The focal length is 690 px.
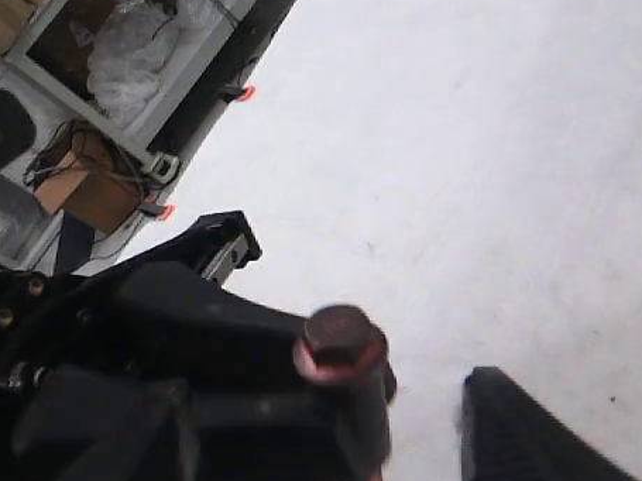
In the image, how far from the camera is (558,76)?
0.48m

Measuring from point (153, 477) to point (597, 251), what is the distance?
33.9cm

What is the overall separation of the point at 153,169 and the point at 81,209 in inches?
10.70

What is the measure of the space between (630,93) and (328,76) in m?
0.31

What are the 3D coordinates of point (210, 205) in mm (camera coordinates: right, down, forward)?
(-107, -34, 670)

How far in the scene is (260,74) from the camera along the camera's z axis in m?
0.76

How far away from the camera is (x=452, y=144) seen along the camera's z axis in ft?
1.66

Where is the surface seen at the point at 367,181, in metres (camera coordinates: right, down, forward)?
(0.037, -0.047, 0.543)

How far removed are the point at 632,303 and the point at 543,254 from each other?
6.2 cm

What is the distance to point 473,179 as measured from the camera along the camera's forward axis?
0.47m

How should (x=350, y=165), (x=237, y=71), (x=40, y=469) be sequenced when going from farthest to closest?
(x=237, y=71), (x=350, y=165), (x=40, y=469)

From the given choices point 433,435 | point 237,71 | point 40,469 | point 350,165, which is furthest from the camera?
point 237,71

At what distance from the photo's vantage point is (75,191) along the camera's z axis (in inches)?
90.15

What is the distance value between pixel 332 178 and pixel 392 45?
150 mm

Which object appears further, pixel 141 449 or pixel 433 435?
pixel 433 435

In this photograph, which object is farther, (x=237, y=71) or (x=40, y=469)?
(x=237, y=71)

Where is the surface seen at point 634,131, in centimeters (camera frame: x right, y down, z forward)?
(18.7, -6.5, 41.4)

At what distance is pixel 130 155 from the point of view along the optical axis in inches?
94.18

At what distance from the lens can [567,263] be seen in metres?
0.39

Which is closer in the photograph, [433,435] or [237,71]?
[433,435]

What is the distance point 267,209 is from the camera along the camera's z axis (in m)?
0.61

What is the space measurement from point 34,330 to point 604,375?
0.876ft

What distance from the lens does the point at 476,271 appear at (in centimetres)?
42.9
